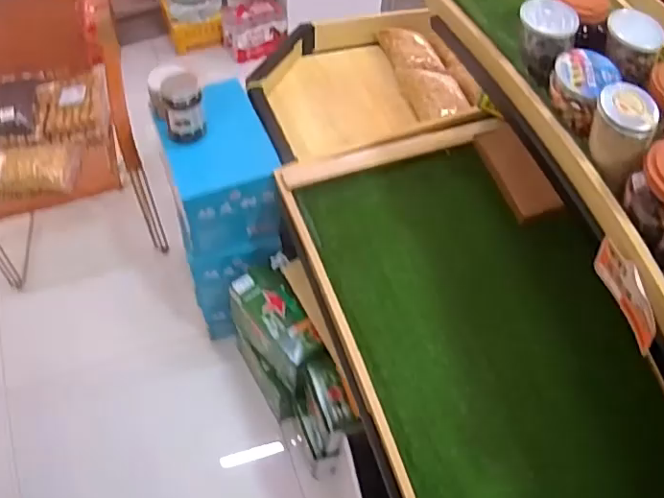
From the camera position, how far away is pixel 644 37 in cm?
73.9

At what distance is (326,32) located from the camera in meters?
1.690

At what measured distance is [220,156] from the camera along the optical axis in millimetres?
1322

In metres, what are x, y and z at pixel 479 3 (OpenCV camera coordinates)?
(0.261, -0.426, 0.935)

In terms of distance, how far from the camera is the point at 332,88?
1597mm

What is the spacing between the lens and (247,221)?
141.9 centimetres

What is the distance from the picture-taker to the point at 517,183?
1264 mm

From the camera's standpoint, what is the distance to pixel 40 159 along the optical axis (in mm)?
1492

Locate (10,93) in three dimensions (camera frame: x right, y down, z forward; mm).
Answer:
(-943, -508, 1560)

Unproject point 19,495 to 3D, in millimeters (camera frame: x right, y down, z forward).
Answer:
(-903, 702, 1431)

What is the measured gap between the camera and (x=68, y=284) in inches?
73.60

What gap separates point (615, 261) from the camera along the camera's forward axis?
2.412 ft

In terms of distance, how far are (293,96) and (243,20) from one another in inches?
43.82
